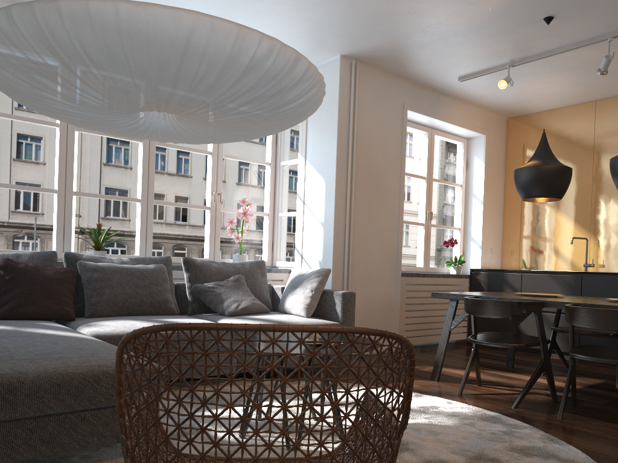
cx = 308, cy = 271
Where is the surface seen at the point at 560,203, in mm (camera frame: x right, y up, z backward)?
(2897, 786, -6151)

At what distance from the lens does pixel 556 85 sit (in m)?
5.48

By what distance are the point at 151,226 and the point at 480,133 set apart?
395 cm

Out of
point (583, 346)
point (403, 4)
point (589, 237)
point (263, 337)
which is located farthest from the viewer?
point (589, 237)

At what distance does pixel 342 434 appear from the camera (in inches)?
102

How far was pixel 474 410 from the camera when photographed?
321 cm

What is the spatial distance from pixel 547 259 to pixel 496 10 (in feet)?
10.6

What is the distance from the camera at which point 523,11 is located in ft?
13.0

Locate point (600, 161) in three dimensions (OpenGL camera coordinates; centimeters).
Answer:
(318, 121, -582)

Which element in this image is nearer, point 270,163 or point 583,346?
point 583,346

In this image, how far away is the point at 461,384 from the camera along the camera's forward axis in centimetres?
369

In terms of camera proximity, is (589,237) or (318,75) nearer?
(318,75)

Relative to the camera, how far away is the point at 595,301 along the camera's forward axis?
3490 mm

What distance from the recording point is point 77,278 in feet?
12.4

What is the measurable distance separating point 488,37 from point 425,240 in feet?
7.67

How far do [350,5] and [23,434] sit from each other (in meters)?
3.54

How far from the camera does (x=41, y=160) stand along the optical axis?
52202 mm

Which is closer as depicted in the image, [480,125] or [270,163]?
[270,163]

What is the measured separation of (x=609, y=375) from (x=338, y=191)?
9.30 ft

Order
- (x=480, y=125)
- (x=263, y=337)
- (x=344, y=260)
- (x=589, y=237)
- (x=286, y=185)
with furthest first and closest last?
(x=286, y=185) → (x=480, y=125) → (x=589, y=237) → (x=344, y=260) → (x=263, y=337)

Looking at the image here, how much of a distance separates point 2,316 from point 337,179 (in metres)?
2.92

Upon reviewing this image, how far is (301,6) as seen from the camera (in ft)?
13.2

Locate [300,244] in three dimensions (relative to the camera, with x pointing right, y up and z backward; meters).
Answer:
(-0.09, 0.27, -5.27)
